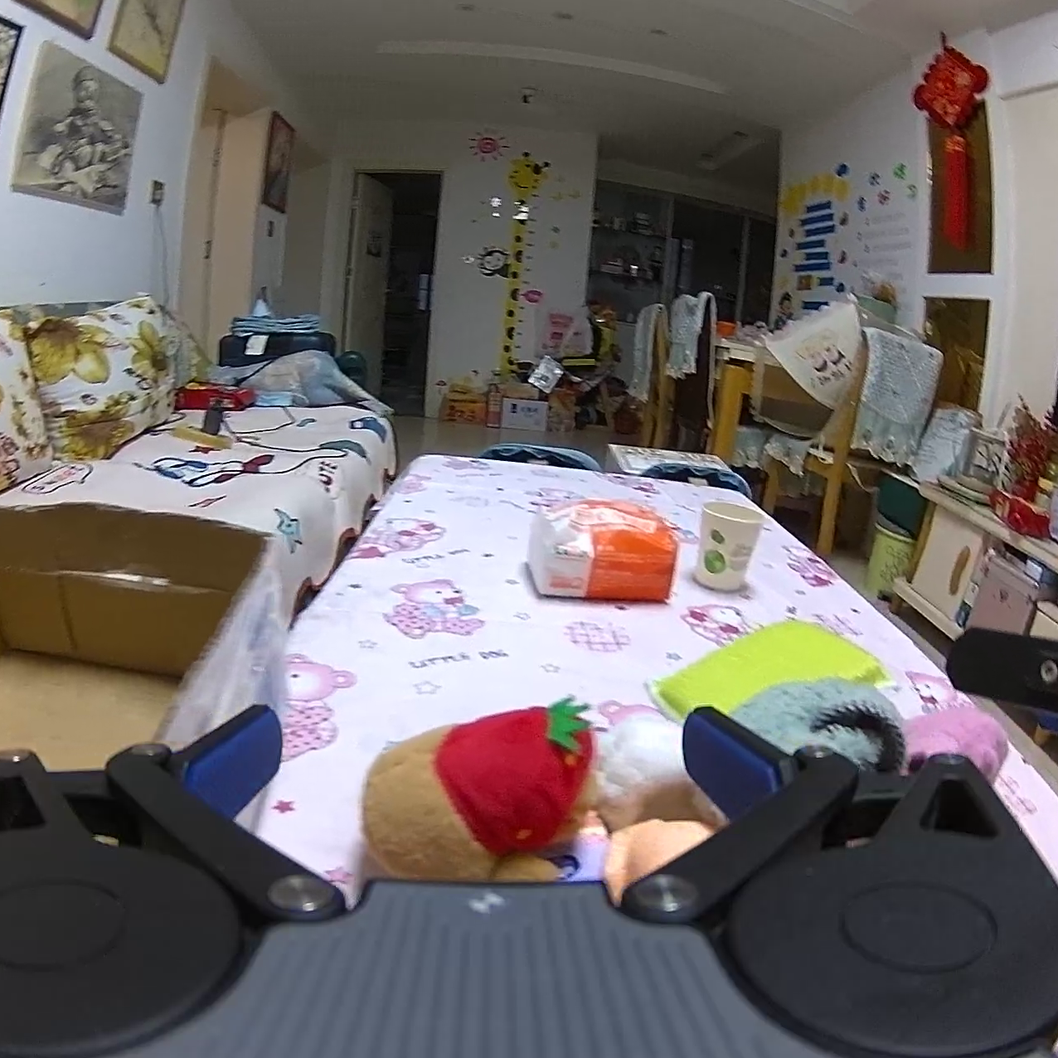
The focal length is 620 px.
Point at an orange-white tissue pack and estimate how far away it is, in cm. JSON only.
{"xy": [605, 548], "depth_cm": 50.5}
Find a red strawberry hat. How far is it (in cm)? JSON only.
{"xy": [488, 780], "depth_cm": 20.7}
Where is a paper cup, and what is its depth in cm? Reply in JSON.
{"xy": [726, 544], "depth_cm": 54.5}
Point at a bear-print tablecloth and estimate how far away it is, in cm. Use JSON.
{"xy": [456, 648], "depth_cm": 42.9}
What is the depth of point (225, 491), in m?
1.021
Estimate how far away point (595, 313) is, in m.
3.967
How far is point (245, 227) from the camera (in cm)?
248.1
